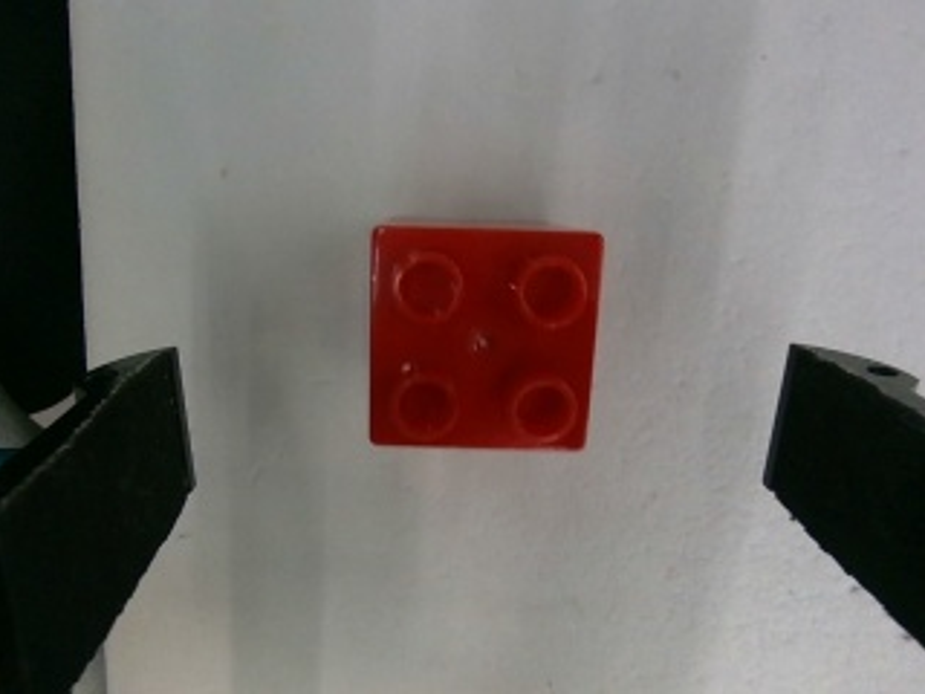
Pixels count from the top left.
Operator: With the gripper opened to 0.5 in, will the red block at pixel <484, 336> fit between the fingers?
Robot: No
